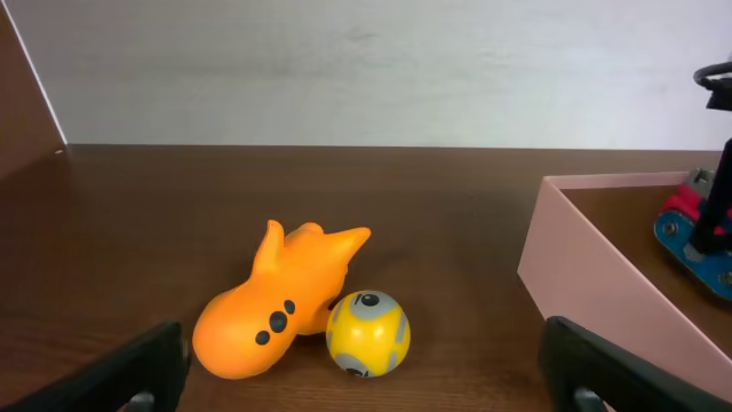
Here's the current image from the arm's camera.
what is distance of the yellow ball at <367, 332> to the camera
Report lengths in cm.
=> approx. 23.4 cm
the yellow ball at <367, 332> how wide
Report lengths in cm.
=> approx. 5.6 cm
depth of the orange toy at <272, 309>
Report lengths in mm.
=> approx. 249 mm
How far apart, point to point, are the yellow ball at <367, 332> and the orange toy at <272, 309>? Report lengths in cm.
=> approx. 6.6 cm
